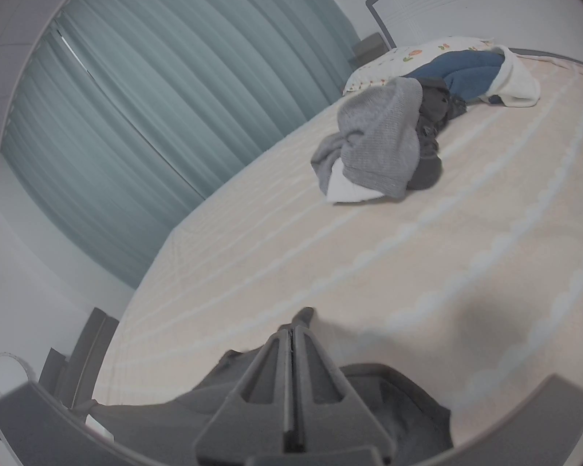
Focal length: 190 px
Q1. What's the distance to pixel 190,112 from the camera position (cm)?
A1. 111 centimeters

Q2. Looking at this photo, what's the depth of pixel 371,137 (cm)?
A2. 19 centimeters

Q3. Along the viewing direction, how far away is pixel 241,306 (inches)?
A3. 10 inches

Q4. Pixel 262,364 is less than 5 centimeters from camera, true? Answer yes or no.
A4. no

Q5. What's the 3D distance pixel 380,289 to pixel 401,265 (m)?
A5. 0.03 meters

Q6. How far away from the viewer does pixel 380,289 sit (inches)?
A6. 7 inches

